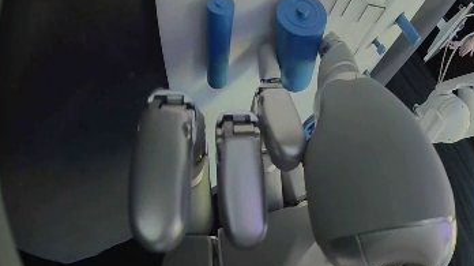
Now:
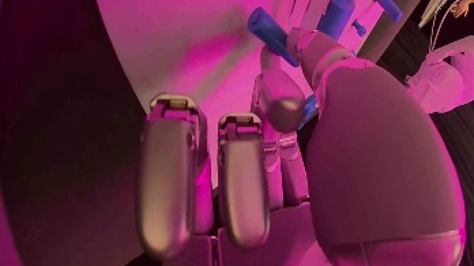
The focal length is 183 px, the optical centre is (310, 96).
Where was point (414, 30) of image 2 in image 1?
[419, 64]
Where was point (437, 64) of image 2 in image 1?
[446, 95]
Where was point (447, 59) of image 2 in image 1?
[456, 91]
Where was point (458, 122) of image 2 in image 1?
[456, 159]
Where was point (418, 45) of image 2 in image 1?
[421, 79]
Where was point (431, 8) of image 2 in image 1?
[436, 44]
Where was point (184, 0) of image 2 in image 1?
out of view
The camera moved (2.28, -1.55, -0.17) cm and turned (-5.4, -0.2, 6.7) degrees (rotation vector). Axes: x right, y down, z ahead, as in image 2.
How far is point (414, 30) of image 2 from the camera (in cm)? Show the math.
In image 1: (419, 64)
Lens distortion: too large to triangulate
Estimated depth ≈ 184.7 cm
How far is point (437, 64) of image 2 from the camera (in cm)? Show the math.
In image 1: (446, 95)
Lens distortion: too large to triangulate
Estimated depth ≈ 32.6 cm
